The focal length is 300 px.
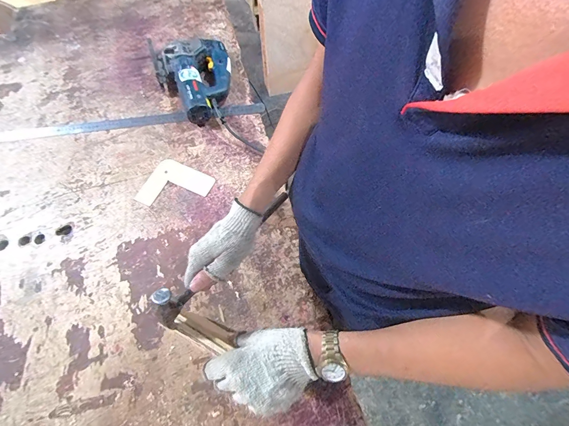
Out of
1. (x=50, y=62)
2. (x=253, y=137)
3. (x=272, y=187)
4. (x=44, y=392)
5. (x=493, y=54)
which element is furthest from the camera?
(x=50, y=62)

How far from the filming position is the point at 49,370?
527mm

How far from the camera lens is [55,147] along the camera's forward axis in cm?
70.2

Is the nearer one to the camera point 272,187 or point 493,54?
point 493,54

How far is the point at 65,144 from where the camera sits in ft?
2.316

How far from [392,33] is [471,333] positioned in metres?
0.299

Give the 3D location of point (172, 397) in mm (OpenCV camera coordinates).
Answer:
(-194, 320, 514)

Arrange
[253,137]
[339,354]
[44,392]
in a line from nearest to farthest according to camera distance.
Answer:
1. [339,354]
2. [44,392]
3. [253,137]

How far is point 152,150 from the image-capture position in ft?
2.322

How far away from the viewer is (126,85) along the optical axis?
0.776m

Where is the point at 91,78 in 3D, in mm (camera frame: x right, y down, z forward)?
(-506, -355, 781)

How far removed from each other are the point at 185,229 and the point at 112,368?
28.1 cm

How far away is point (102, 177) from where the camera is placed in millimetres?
683

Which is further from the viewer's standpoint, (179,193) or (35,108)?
(35,108)

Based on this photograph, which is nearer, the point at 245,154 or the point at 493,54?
the point at 493,54

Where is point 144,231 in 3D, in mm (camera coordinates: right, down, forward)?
(-298, 40, 635)

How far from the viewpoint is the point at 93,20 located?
0.879m

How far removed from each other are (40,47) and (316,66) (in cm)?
96.2

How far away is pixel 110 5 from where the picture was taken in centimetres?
89.2

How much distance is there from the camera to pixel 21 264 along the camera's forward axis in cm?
60.5

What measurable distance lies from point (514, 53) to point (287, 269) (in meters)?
0.510

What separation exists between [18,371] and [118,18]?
0.926 m

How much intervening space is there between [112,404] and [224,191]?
43.9 cm
